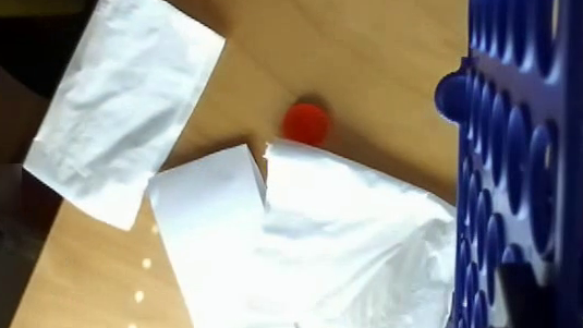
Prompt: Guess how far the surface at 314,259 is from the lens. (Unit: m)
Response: I'd estimate 0.579 m.

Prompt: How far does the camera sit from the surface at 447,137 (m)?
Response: It's 0.550 m away.

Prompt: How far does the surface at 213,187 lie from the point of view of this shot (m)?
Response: Roughly 0.585 m from the viewpoint.

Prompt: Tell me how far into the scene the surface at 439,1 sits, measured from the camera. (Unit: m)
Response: Looks like 0.541 m.

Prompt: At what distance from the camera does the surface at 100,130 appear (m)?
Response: Around 0.595 m.

